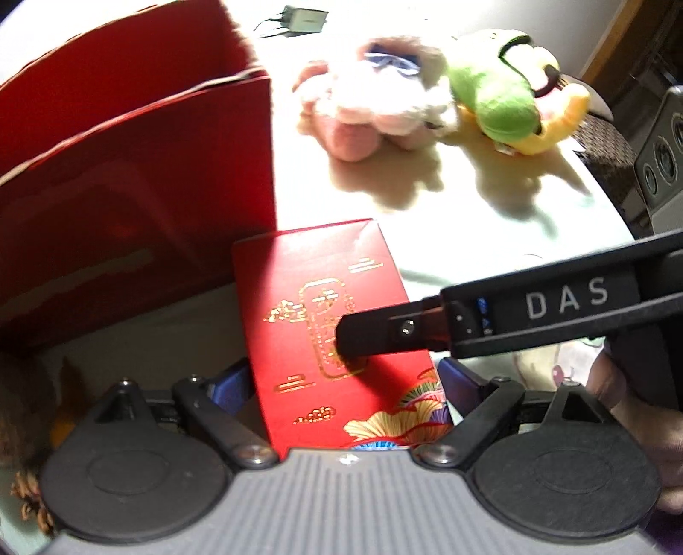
Operator: Depth reading at the small red carton at [324, 324]?
Robot: 141 millimetres
Operator: Find the depth of the charger at [303, 18].
Robot: 341 millimetres
Operator: depth from camera for the spot at [498, 99]
Robot: 204 millimetres
Operator: Which is farther away in this picture, the big open red box at [141, 179] or the green-and-yellow plush at [512, 86]?
Robot: the green-and-yellow plush
Operator: How much distance separates the camera from the pink-and-white plush at [376, 94]?
Robot: 198 millimetres
Operator: Depth of the spot at [379, 17] from the viewer?
Robot: 374 millimetres
Operator: When you look at this photo, can you tell me which of the two, the spot at [528, 263] or the spot at [164, 161], is positioned farther away from the camera that took it?
Robot: the spot at [528, 263]
